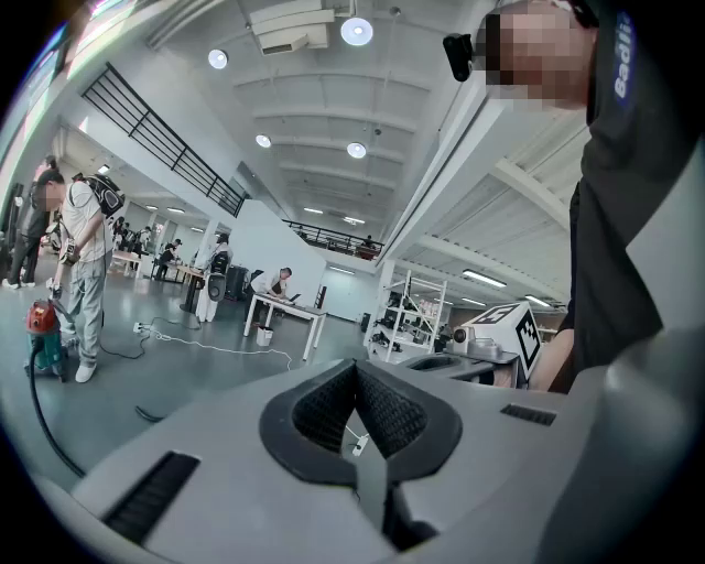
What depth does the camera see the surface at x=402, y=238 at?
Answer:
The camera is separated from the surface at x=402, y=238 by 268.4 cm.
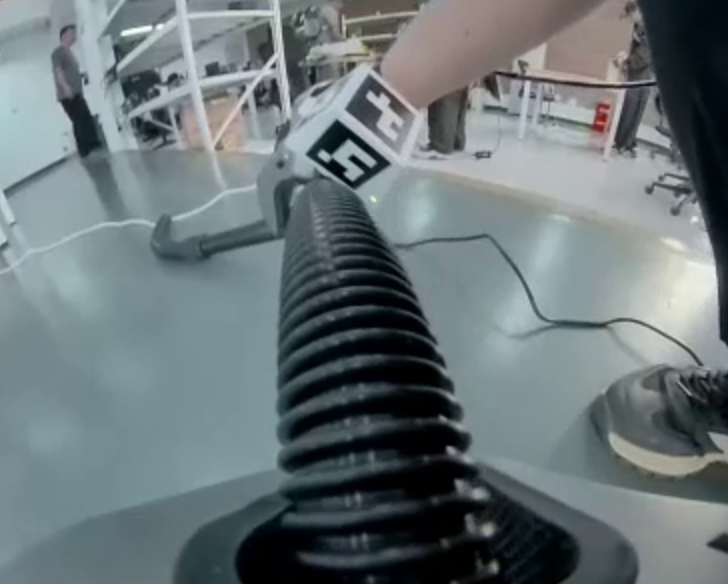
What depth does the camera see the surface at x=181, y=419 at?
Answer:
The camera is separated from the surface at x=181, y=419 by 30.6 cm.
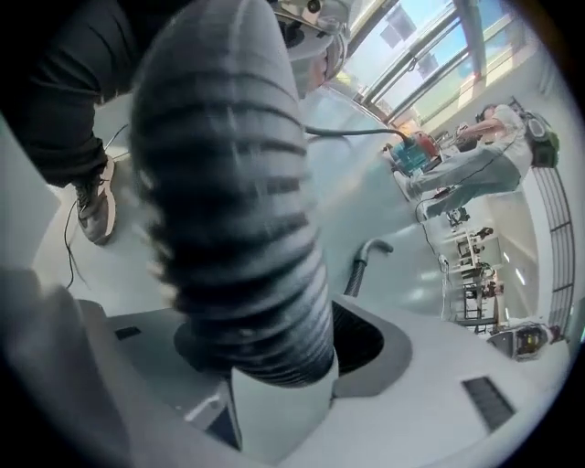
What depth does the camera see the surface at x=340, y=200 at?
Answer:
The camera is separated from the surface at x=340, y=200 by 56.9 cm.
